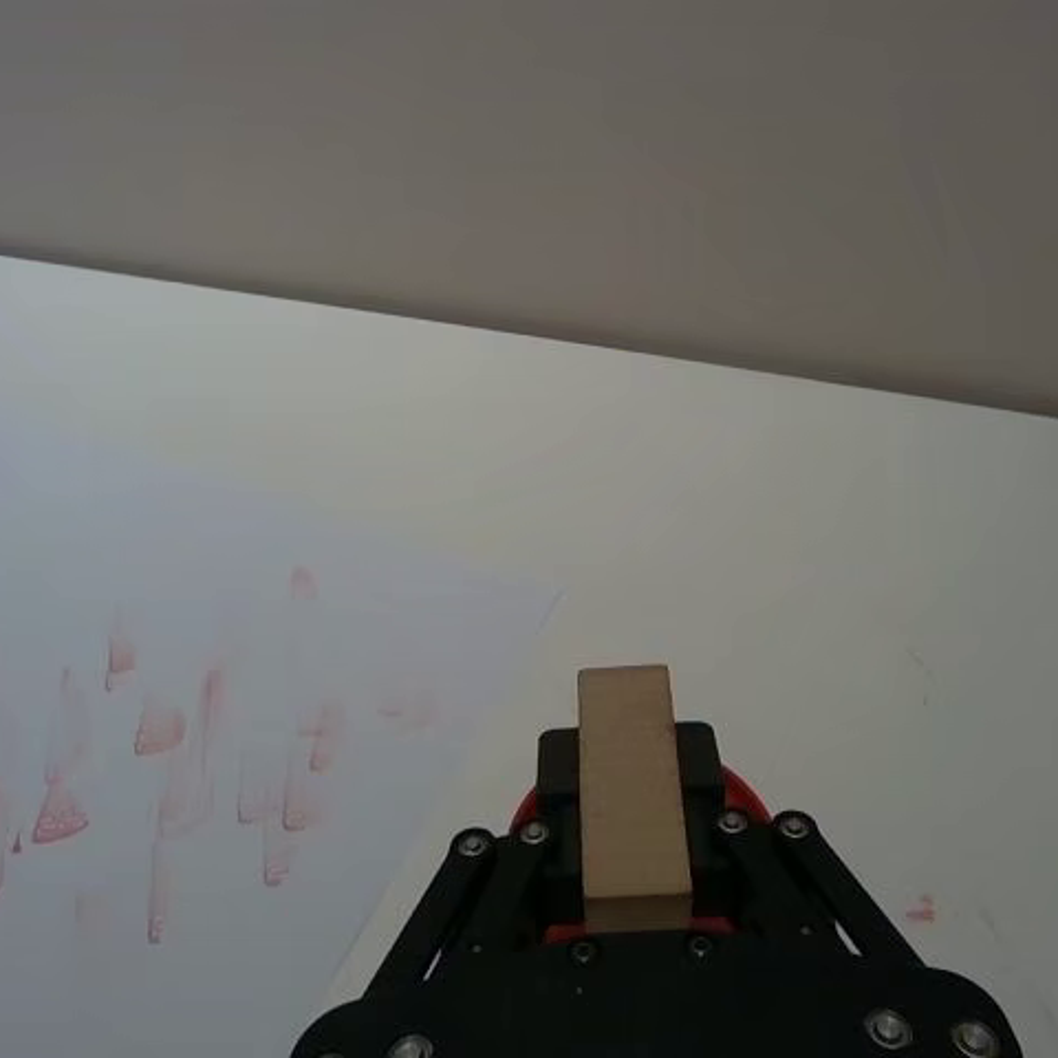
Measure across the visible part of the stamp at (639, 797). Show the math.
True size ≈ 1.8 cm
Endpoints: (579, 801), (683, 795)
Size in the image = √((683 − 579)² + (801 − 795)²) = 104 px
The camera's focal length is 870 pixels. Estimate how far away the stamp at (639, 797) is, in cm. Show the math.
Distance from the camera = focal length × true size ÷ size in the image = 870 × 1.8 ÷ 104 = 15.1 cm
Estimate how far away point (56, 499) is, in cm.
29.9
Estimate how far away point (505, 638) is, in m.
0.264
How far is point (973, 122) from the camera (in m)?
0.284
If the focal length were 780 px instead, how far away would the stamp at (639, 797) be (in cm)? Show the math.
Distance from the camera = focal length × true size ÷ size in the image = 780 × 1.8 ÷ 104 = 13.5 cm
